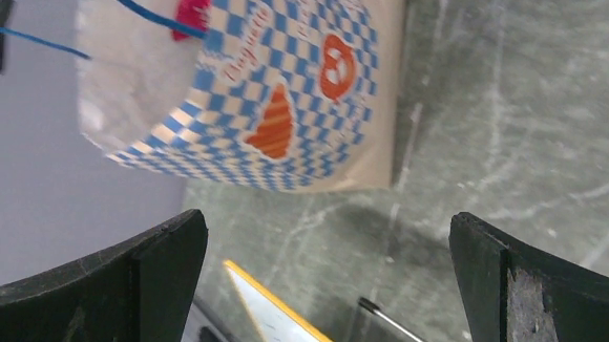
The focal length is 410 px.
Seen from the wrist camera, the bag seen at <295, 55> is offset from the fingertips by 0.030 m left.
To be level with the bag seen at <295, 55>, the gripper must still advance 0.155 m.
